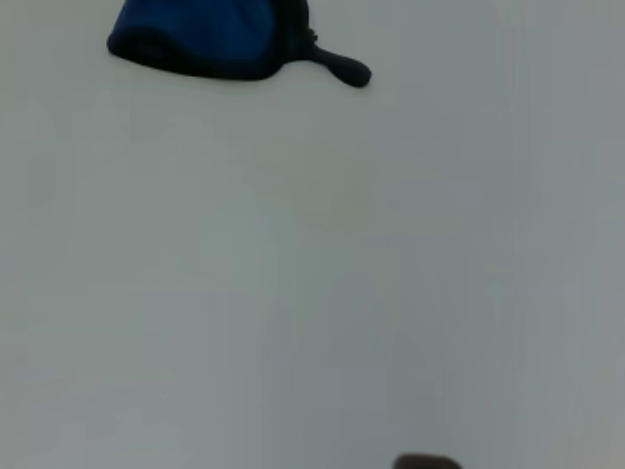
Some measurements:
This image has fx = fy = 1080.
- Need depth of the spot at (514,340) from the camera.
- 534 mm
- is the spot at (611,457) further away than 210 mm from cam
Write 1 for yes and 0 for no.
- 1
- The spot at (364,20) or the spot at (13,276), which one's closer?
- The spot at (13,276)
